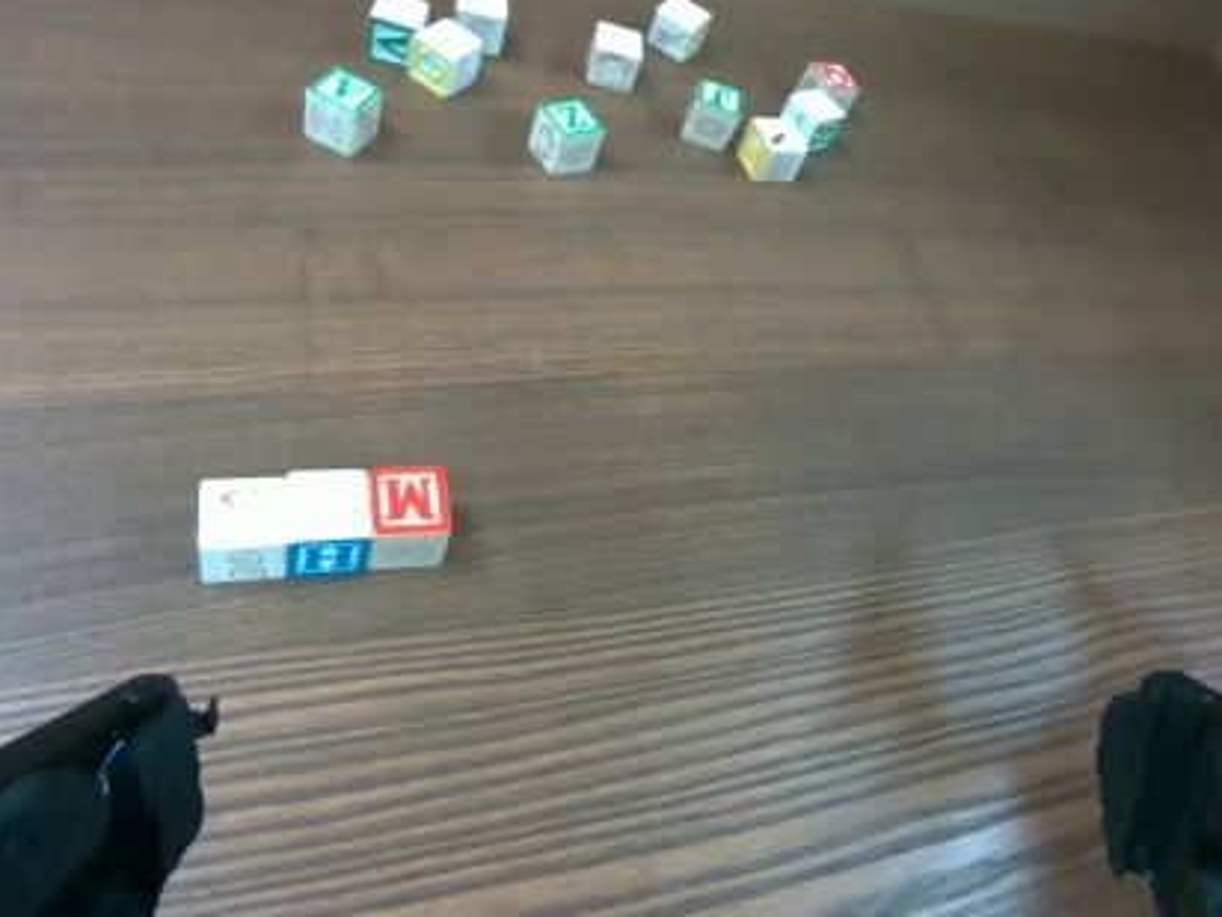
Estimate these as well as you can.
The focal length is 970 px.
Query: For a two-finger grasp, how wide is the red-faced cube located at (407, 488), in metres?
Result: Somewhere near 0.028m.
